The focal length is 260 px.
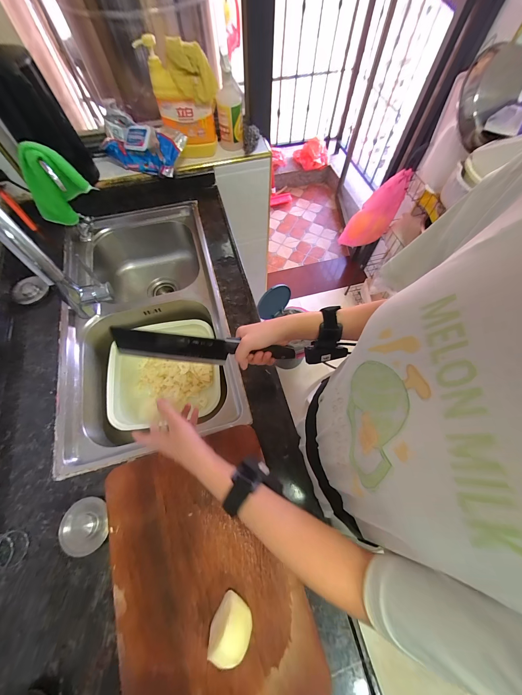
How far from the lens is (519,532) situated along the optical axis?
13.2 centimetres

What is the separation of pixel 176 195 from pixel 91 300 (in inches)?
17.64

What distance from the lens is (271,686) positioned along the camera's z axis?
1.148ft

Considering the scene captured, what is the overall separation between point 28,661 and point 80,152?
3.556 ft

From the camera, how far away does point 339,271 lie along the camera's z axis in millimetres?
1815

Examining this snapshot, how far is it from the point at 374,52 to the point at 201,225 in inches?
82.80

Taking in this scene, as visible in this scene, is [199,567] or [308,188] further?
[308,188]

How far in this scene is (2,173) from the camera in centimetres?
66.4

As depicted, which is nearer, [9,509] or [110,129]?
[9,509]

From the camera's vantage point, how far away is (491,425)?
6.07 inches

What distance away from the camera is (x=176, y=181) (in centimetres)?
80.2

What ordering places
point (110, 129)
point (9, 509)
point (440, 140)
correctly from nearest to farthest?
1. point (9, 509)
2. point (110, 129)
3. point (440, 140)

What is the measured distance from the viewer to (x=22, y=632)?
1.298ft

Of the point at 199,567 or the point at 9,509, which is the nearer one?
the point at 199,567

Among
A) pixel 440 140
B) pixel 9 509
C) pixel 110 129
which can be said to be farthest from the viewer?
pixel 440 140

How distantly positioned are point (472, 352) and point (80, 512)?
595 mm

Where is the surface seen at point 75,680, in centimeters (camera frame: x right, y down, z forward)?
(-26.7, 48.1, 37.3)

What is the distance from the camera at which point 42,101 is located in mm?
589

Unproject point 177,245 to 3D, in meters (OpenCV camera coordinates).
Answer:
(-0.302, -0.370, 0.935)

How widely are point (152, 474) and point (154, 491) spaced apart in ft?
0.093

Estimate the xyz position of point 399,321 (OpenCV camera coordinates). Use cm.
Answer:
(12.1, -2.2, 22.6)

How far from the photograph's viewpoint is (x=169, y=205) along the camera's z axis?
81.9 centimetres

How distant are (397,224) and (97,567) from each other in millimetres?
1512
